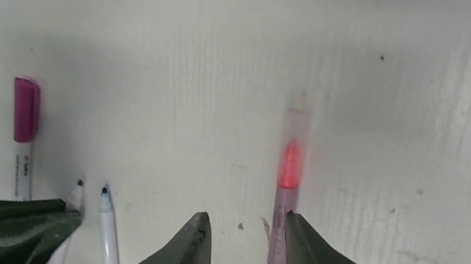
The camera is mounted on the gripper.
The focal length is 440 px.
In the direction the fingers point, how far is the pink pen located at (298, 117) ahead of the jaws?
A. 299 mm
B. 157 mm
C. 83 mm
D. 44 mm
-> C
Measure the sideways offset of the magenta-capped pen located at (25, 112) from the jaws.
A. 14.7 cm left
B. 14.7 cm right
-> A
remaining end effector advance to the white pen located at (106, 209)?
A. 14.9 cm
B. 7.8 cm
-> B
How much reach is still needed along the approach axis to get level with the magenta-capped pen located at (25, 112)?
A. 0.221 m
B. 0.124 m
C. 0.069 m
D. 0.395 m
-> B
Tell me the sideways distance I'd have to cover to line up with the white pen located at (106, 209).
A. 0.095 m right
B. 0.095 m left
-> B
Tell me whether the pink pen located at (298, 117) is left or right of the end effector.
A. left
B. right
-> B
